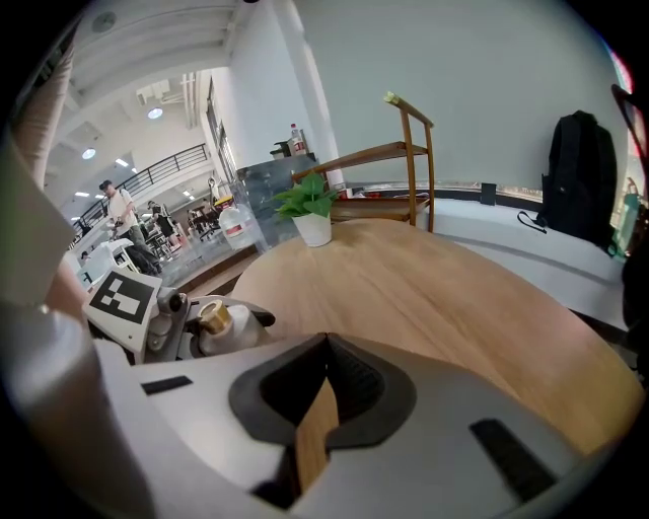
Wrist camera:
Need the farther of the point at x=197, y=182 and the container at x=218, y=323 from the camera.
The point at x=197, y=182
What's the straight distance from the point at x=288, y=134 over to the container at x=218, y=323, in metres?
1.482 m
Judge whether the point at x=344, y=203 lies more than 2.4 m away from the camera.
No
What's the camera depth reading for the point at x=392, y=127, in metres?
0.693 m
When you look at this picture and think about how far things are from the camera, which would you say is nearer, the point at x=288, y=134 or the point at x=437, y=265?
The point at x=437, y=265
Please tell me the depth of the point at x=363, y=191 as seen from the camera. Answer in metres.
1.109 m
How far back from the lens is the point at x=442, y=243, in metres?
0.293 m
